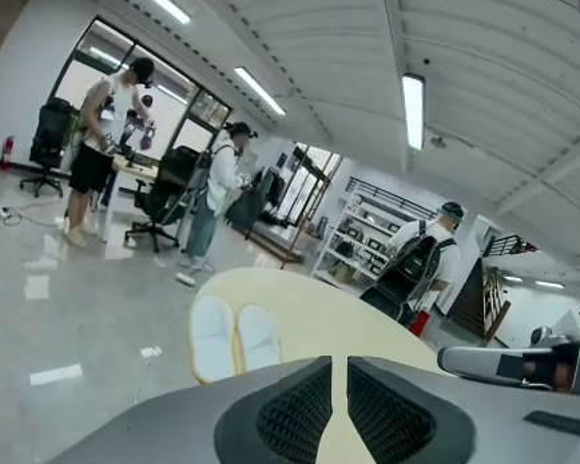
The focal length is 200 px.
distance camera pixel (263, 90)
A) 462 centimeters
B) 309 centimeters
C) 207 centimeters
B)
At what distance from the camera does pixel (162, 273) appear?
A) 108 centimeters
B) 191 centimeters
C) 336 centimeters
B)
Could you estimate how far pixel (382, 141) is from the camera?
A) 337 centimeters
B) 172 centimeters
C) 663 centimeters
A)
What's the distance from my viewpoint to pixel (175, 340)?
A) 121 centimeters
B) 48 centimeters
C) 77 centimeters
A)
What depth does the camera see pixel (374, 253) at?
A) 322 centimeters
B) 712 centimeters
C) 1059 centimeters
D) 478 centimeters
A)
Estimate depth: pixel (376, 106).
A) 429 centimeters
B) 720 centimeters
C) 256 centimeters
D) 1207 centimeters
C)
what depth is pixel (202, 163) at
A) 537 centimeters
B) 866 centimeters
C) 207 centimeters
D) 333 centimeters
C)
